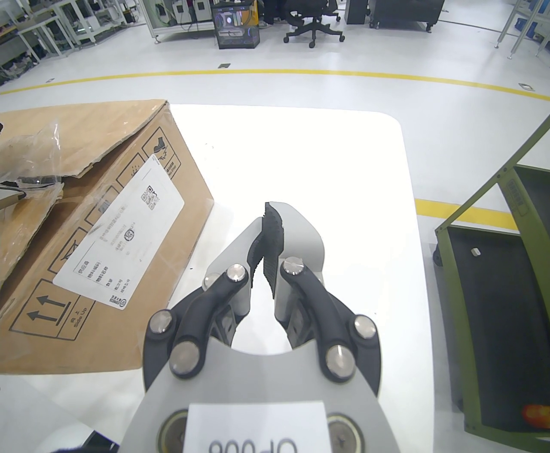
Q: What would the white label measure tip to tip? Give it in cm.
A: 13.0 cm
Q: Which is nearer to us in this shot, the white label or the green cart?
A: the white label
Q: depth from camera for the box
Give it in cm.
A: 15.3 cm
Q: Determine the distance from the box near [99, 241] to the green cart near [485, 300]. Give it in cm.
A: 103.2 cm
